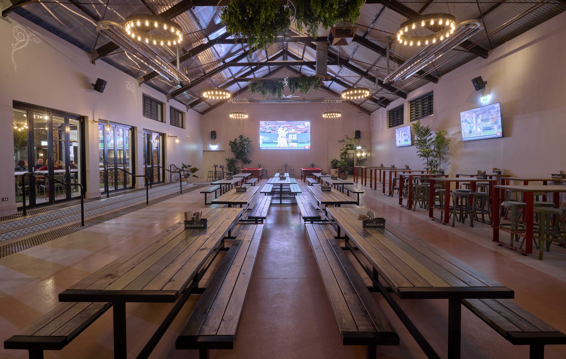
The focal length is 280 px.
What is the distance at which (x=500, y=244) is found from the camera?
12.9 ft

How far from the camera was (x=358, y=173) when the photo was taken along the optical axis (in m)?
18.8

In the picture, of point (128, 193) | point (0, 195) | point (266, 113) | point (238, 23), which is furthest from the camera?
point (266, 113)

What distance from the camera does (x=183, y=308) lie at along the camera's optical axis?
91.3 inches

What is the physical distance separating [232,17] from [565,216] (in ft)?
18.5

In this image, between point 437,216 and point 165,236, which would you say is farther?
point 437,216

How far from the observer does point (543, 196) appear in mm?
4801

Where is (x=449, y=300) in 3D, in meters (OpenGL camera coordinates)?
(0.92, -0.66, -1.52)

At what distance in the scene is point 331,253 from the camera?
2.81 metres

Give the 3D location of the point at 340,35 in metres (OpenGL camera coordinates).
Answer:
(1.59, 4.01, -7.66)

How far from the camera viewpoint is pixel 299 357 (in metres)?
1.72

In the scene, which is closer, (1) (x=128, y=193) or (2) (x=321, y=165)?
(1) (x=128, y=193)

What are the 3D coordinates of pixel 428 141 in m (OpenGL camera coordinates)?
(5.32, 1.40, -10.10)

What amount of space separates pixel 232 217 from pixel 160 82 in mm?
10001

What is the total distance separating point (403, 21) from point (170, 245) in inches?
339

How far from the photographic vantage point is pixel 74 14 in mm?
6148

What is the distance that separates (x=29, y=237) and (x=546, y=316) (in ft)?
21.1

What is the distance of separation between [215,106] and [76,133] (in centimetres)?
1050

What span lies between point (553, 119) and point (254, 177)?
11.6m

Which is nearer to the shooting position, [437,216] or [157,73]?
[437,216]

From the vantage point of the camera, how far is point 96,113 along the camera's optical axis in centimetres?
769

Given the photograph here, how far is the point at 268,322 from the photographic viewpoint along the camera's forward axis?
2.08 m

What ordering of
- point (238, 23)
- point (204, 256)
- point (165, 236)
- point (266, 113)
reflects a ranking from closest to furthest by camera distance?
point (204, 256) < point (165, 236) < point (238, 23) < point (266, 113)
